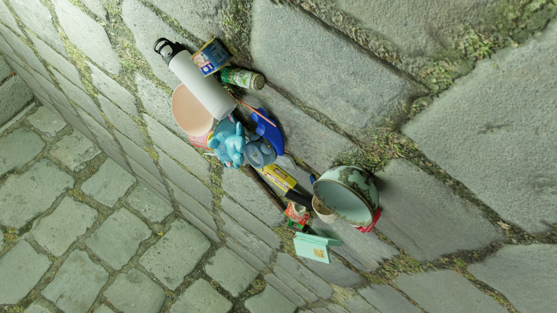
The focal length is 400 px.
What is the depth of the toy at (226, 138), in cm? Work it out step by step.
Opposite edges: (231, 114), (231, 168)
Physical span across the view ~ 14.9 cm
Span in the image = 168 - 114 = 54 px
Distance = focal length * physical span / span in the image = 400 * 14.9 / 54 = 110.4 cm
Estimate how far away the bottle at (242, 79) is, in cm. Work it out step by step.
Opposite edges: (220, 72), (264, 83)
Physical span across the view ~ 10.4 cm
Span in the image = sqrt((264 - 220)**2 + (83 - 72)**2) = 45 px
Distance = focal length * physical span / span in the image = 400 * 10.4 / 45 = 92.4 cm
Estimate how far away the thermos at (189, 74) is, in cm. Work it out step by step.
Opposite edges: (160, 38), (229, 114)
Physical span across the view ~ 25.6 cm
Span in the image = sqrt((229 - 160)**2 + (114 - 38)**2) = 103 px
Distance = focal length * physical span / span in the image = 400 * 25.6 / 103 = 99.4 cm
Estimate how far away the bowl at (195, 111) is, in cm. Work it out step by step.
Opposite edges: (172, 93), (208, 132)
Physical span across the view ~ 14.8 cm
Span in the image = sqrt((208 - 172)**2 + (132 - 93)**2) = 53 px
Distance = focal length * physical span / span in the image = 400 * 14.8 / 53 = 111.7 cm
